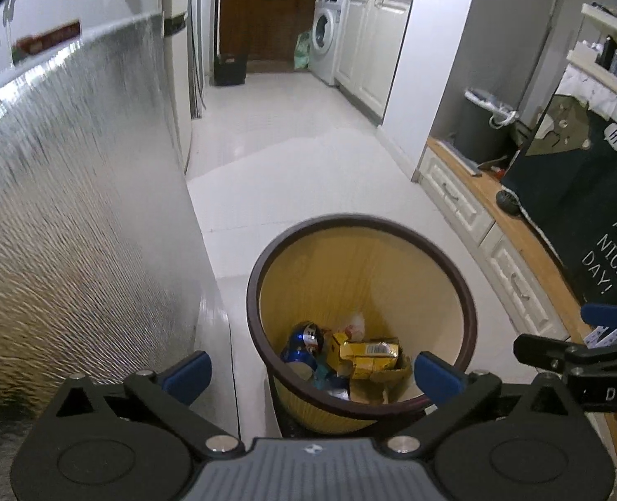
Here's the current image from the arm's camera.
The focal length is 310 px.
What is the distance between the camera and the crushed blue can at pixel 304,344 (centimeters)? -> 43.0 cm.
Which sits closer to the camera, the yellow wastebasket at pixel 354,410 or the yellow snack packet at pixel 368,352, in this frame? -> The yellow wastebasket.
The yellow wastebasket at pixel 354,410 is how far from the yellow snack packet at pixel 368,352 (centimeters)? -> 19.4 cm.
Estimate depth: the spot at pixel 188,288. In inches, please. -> 16.2 in.
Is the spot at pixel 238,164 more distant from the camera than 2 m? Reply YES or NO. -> NO.
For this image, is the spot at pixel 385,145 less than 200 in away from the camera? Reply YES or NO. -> YES.
